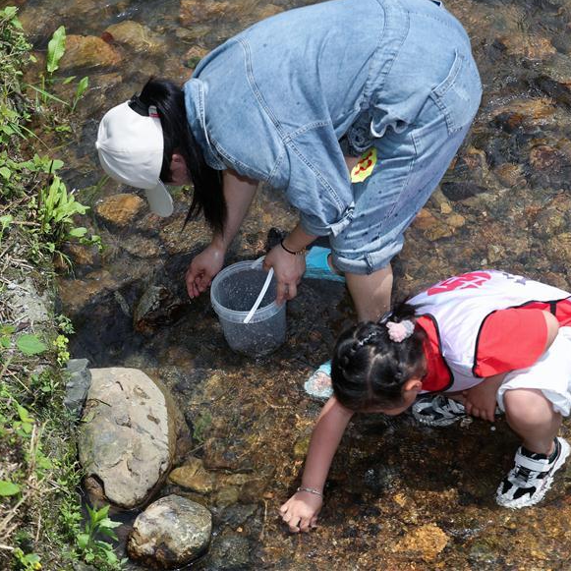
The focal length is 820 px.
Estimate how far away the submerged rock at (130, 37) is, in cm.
431.4
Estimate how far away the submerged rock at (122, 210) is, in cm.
355.7
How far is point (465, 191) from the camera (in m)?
3.588
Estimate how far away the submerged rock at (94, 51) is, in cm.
419.5
